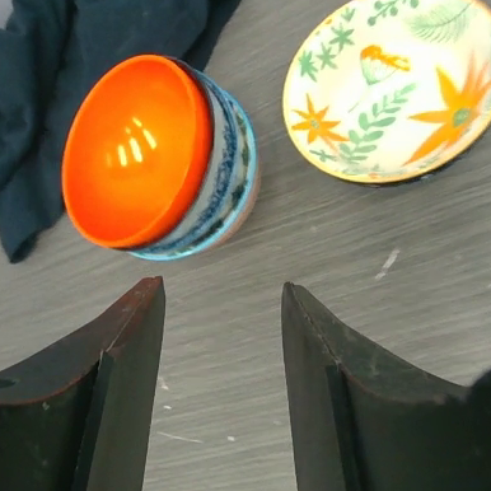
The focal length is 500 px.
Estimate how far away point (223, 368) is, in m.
0.36
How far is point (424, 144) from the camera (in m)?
0.30
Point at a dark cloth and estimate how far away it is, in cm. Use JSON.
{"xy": [88, 10], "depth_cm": 43.1}
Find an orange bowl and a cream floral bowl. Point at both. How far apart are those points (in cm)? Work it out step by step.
Orange bowl: at (141, 136), depth: about 31.0 cm
Cream floral bowl: at (398, 80), depth: about 31.5 cm
Difference across the image: about 16.6 cm
Depth difference = 31.5 - 31.0 = 0.5 cm
Straight-line distance = sqrt(difference across the image^2 + depth difference^2) = sqrt(16.6^2 + 0.5^2) = 16.6 cm
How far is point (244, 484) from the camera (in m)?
0.33
